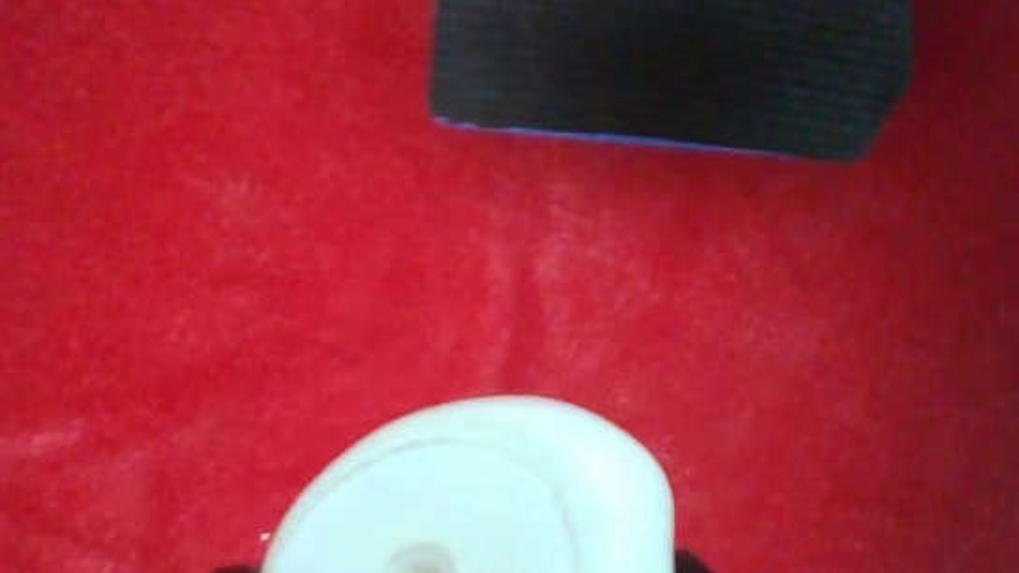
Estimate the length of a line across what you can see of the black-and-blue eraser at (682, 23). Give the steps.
True span ≈ 12.0 cm
Edges: (436, 1), (912, 45)
Apparent span = √((912 − 436)² + (45 − 1)²) = 478 px
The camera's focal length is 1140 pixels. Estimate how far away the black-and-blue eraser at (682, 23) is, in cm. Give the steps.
Depth = focal length × true span / apparent span = 1140 × 12.0 / 478 = 28.6 cm
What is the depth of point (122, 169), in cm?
29.0
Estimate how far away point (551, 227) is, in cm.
30.1
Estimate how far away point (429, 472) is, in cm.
10.9
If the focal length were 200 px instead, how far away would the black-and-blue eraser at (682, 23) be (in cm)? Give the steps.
Depth = focal length × true span / apparent span = 200 × 12.0 / 478 = 5.0 cm
